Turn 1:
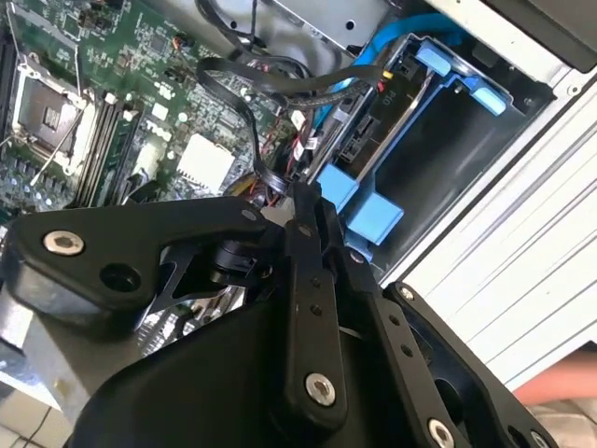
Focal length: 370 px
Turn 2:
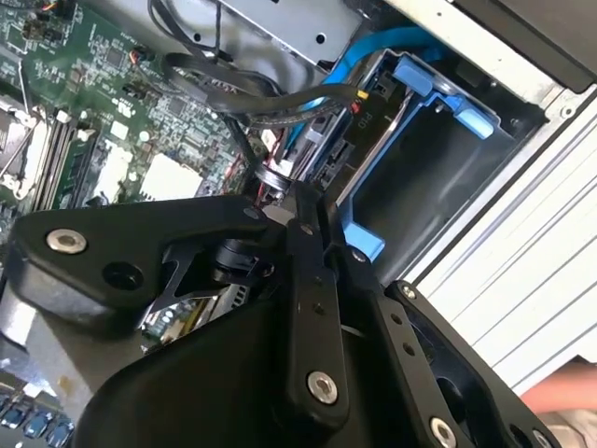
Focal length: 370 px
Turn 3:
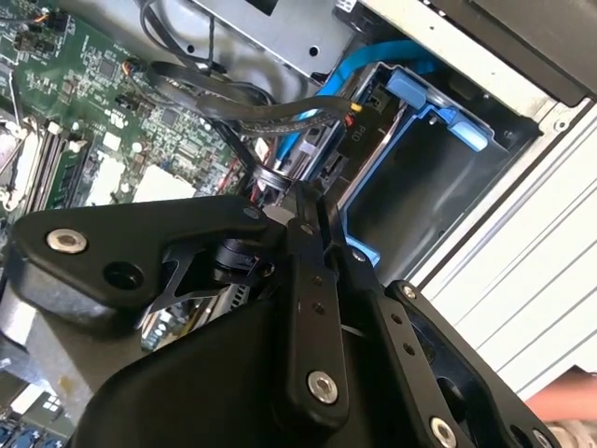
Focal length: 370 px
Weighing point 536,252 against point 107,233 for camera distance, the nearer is point 107,233.
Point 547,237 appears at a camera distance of 32.4 centimeters.
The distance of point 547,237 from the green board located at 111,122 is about 39.0 centimeters.
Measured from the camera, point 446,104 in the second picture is 17.2 centimeters away.
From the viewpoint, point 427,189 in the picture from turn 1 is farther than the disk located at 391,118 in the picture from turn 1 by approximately 4.9 centimeters.
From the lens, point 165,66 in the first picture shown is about 32.4 centimeters away.
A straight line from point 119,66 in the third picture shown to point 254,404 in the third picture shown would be 30.2 centimeters long.
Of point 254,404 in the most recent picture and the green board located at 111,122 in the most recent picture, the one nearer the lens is point 254,404 in the most recent picture.
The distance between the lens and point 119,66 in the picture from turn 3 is 28.8 centimeters.
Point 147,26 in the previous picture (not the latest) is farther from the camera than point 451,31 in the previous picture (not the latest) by 15.8 centimeters.
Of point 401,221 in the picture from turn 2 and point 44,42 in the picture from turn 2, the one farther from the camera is point 44,42 in the picture from turn 2.
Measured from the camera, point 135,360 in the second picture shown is 6.8 centimeters away.
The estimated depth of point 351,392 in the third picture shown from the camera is 7.6 centimeters.
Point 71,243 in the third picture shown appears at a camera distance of 7.1 centimeters.
